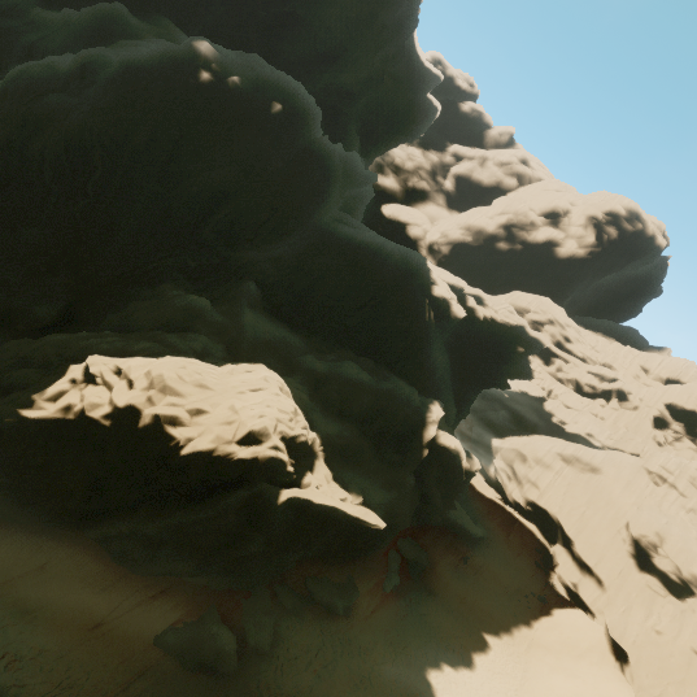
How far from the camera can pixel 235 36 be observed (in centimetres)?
3718

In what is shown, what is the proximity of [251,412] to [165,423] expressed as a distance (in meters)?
3.32

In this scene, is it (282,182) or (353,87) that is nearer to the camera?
(282,182)

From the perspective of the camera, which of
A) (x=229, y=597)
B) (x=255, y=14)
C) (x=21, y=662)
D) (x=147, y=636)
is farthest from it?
(x=255, y=14)

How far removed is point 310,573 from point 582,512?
30.3 metres

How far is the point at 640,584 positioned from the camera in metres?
34.2

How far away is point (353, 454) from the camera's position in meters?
24.4

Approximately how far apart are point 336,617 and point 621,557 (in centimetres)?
2797

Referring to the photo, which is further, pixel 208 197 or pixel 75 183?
pixel 208 197

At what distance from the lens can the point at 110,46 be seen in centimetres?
2742

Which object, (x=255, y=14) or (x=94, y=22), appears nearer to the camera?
(x=94, y=22)

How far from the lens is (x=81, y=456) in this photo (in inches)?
588

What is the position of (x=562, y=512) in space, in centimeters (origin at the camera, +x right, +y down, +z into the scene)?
(2133, 1645, 4159)

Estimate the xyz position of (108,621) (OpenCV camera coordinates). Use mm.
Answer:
(-9892, 11242, 16215)

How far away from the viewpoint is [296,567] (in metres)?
24.1

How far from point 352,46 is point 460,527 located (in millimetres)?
47385

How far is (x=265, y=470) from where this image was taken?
53.5 ft

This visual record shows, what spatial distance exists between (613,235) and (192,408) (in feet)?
299

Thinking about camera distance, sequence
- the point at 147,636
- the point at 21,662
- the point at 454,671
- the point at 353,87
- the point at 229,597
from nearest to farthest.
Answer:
the point at 21,662
the point at 147,636
the point at 229,597
the point at 454,671
the point at 353,87

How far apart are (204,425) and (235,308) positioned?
1149cm

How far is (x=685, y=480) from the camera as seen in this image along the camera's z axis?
41.5m

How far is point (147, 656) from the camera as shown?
634 inches

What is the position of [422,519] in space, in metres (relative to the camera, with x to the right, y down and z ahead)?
(6.05, 14.18, 33.80)
